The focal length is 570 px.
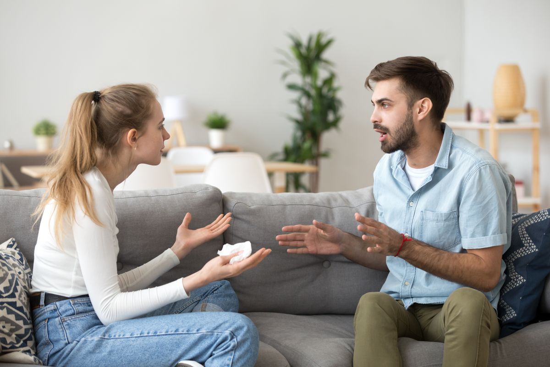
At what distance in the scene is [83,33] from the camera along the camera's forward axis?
579cm

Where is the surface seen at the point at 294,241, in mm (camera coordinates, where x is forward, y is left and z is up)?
(1943, -66, -197)

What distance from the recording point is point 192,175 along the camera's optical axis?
4852 mm

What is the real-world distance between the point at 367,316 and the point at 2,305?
101cm

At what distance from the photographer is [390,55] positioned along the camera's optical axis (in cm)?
673

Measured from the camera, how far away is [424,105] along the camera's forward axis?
1.90m

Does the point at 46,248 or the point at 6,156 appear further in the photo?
the point at 6,156

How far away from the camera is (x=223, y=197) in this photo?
2143mm

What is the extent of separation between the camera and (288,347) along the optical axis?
1.76 metres

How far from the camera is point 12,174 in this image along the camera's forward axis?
546cm

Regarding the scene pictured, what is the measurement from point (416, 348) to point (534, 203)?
3.66m

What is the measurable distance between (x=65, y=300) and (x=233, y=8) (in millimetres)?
5095

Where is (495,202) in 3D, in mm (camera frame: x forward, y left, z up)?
(1742, -674, -59)

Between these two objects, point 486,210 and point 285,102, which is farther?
point 285,102

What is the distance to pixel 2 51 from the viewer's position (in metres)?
5.55

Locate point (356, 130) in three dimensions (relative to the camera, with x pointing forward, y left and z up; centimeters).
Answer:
(672, -96, 63)

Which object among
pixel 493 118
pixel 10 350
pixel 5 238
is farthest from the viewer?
pixel 493 118

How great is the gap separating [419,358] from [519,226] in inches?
23.2

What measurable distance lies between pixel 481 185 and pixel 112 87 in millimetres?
1154

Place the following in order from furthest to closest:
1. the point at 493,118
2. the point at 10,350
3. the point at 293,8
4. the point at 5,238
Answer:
the point at 293,8
the point at 493,118
the point at 5,238
the point at 10,350

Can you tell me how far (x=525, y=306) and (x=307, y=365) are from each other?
28.3 inches

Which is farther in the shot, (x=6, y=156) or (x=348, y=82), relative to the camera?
(x=348, y=82)

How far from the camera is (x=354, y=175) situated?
22.3 ft
